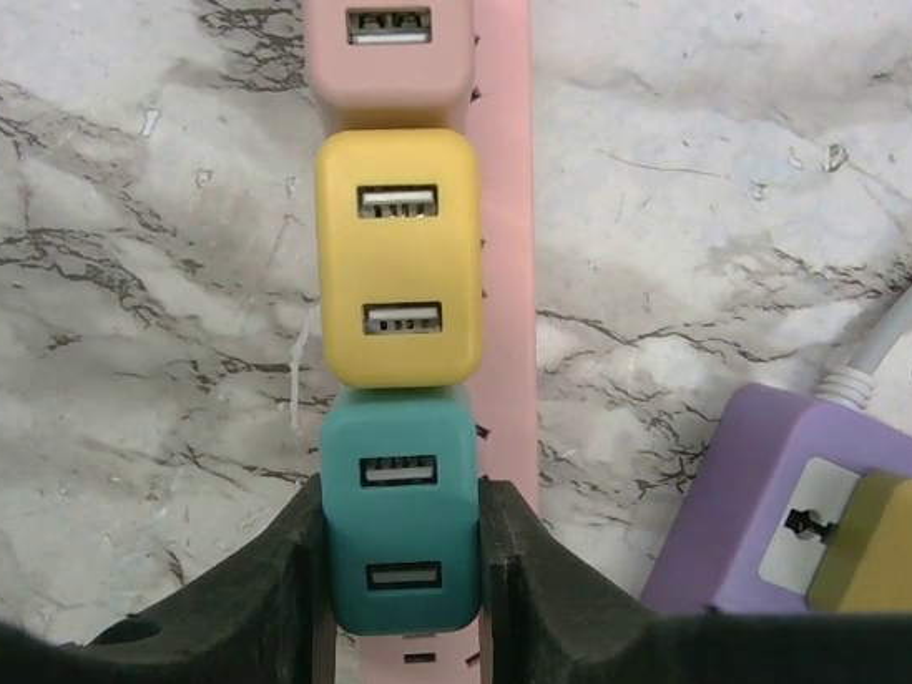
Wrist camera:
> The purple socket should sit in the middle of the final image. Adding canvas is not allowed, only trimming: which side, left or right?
left
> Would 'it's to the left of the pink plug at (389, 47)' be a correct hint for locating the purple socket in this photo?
no
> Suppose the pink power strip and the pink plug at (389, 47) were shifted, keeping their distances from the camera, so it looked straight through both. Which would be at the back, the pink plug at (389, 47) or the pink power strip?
the pink power strip
